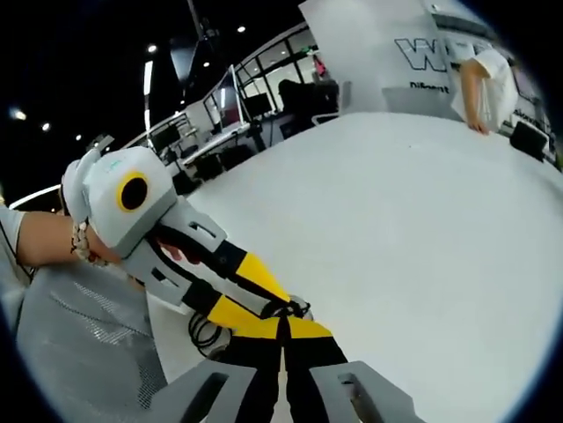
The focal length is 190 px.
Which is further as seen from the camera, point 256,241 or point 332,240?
point 256,241

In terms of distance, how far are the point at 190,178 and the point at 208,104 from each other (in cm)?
273.8

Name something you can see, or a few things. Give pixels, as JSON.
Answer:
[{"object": "rubber rings", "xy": [205, 334]}]

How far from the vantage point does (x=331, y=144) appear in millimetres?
493

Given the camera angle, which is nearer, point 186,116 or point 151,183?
point 151,183

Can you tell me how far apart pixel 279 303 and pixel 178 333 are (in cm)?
13.2

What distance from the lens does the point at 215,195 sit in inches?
17.47

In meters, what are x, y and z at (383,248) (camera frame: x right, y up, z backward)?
(0.103, -0.024, -0.172)

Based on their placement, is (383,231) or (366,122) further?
(366,122)

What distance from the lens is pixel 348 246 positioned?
191 millimetres

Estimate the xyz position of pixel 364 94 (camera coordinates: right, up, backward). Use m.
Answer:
(1.030, 1.658, -1.779)

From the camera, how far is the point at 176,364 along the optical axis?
12.8 cm

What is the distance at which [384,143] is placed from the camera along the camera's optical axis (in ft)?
1.31

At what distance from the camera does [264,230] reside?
0.26 meters

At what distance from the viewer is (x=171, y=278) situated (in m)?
0.12

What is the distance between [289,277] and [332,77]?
2668 mm

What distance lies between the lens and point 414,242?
0.16m

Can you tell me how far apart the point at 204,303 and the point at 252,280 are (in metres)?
0.04
